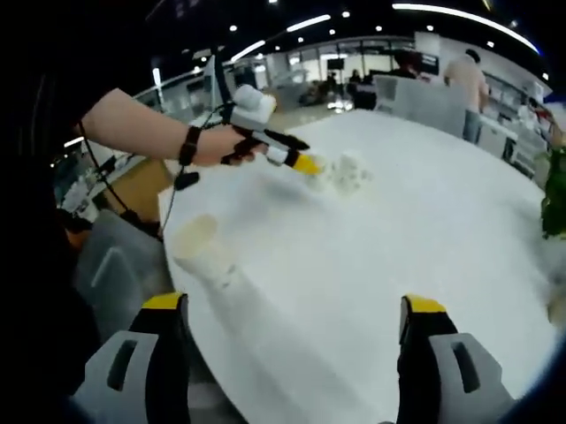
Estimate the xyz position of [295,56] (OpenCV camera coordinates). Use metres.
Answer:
(0.077, -4.189, 3.616)

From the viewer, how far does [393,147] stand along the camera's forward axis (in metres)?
0.539

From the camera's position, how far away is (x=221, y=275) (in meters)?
0.215

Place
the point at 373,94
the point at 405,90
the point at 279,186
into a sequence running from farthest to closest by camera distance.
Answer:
the point at 373,94 > the point at 405,90 > the point at 279,186

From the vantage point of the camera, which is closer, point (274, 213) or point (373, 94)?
point (274, 213)

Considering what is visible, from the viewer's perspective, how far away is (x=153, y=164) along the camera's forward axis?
1.451 meters

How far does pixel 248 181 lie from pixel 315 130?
1.420 ft

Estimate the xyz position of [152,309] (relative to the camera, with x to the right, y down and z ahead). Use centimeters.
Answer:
(-7.3, 4.9, 6.8)

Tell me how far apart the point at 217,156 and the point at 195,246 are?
0.561 ft

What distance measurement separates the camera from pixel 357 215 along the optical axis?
32.9cm

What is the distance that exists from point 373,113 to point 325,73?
438.6 centimetres

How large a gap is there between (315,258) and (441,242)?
0.741ft

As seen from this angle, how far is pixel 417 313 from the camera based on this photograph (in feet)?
0.238

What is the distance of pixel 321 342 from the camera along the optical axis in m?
0.180

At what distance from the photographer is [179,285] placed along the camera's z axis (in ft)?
0.851

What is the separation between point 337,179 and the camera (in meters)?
0.384

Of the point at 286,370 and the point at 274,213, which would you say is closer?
the point at 286,370

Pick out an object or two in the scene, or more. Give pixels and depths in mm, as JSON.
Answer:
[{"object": "upright paper cup", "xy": [202, 246], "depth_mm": 188}]
